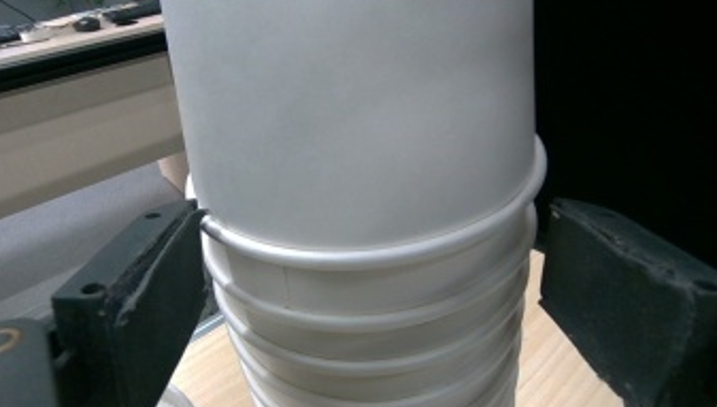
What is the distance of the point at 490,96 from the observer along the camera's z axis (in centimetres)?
7.0

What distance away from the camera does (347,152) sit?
0.214 feet

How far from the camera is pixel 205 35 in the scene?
0.214 ft

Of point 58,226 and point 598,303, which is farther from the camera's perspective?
point 58,226

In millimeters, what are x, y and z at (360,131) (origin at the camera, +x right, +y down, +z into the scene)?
(0, -10, 64)

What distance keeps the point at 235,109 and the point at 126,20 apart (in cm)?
154.0

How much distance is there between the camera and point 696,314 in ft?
0.22

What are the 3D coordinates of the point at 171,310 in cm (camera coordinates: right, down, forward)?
(-3.4, 1.9, 8.2)

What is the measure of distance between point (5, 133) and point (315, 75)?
1422 mm

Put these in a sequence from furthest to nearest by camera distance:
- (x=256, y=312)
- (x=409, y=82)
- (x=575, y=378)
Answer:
(x=575, y=378) > (x=256, y=312) > (x=409, y=82)

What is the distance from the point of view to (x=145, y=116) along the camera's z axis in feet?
4.50

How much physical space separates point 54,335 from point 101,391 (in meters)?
0.01

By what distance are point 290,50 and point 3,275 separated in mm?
1933

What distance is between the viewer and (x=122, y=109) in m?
1.32

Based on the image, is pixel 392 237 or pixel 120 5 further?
pixel 120 5

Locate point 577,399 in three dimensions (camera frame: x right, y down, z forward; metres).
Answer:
(0.164, 0.147, 0.355)

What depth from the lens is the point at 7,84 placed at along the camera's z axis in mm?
738

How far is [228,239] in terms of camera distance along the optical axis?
0.260 ft

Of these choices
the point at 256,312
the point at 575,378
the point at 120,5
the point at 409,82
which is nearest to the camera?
the point at 409,82

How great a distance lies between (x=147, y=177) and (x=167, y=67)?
827 mm

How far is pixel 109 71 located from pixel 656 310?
57.42 inches

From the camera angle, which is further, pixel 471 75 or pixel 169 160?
pixel 169 160

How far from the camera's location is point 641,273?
76 mm
